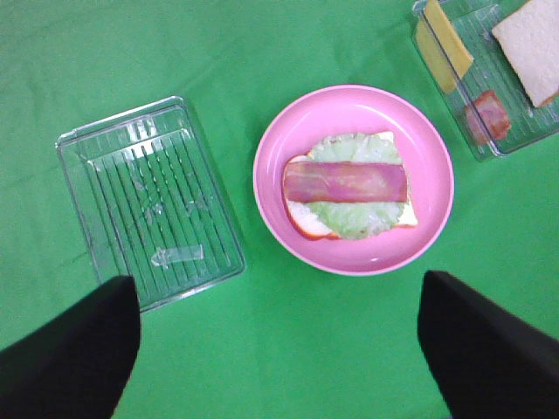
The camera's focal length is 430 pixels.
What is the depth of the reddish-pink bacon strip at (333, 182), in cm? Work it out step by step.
Actual size ~ 12.8 cm
Opposite edges: (284, 182), (406, 182)
Apparent size = 406 - 284 = 122 px
Distance = focal length * actual size / apparent size = 430 * 12.8 / 122 = 45.1 cm
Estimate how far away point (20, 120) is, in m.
0.485
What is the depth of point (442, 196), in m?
0.460
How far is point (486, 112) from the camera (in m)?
0.433
